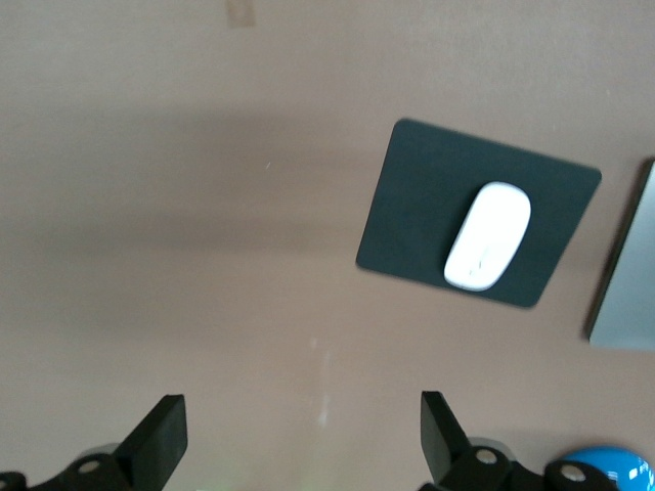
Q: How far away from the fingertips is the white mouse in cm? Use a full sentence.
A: The gap between the jaw tips and the white mouse is about 28.9 centimetres.
